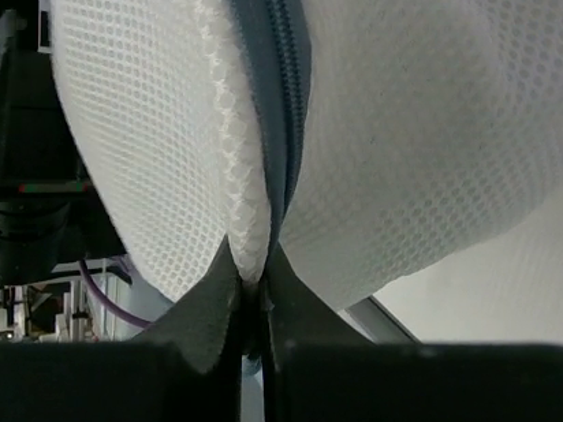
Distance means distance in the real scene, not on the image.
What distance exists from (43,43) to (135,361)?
1.085 ft

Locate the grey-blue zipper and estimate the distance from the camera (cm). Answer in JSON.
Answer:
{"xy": [271, 17], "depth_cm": 10.6}

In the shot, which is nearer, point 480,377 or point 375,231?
point 480,377

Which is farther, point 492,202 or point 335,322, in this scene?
point 492,202

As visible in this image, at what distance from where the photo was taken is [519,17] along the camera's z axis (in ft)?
0.426

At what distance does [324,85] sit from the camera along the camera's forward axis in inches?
4.65

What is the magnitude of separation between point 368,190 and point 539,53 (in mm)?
55

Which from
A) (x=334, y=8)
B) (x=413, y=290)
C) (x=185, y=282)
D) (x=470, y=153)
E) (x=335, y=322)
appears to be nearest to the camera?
(x=335, y=322)

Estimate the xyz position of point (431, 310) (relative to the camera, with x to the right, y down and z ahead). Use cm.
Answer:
(7.4, 4.9, 27.4)

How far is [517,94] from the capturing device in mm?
132

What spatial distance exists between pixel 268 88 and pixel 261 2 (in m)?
0.017

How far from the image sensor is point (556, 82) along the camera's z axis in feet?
0.444

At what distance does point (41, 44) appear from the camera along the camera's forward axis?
1.031ft

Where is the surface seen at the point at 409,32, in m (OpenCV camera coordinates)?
(0.029, -0.041, 0.119)

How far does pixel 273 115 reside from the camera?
0.109 metres

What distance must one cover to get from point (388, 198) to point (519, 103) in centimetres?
4.0

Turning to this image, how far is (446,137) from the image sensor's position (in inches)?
5.24

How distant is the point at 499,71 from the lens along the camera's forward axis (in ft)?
0.422
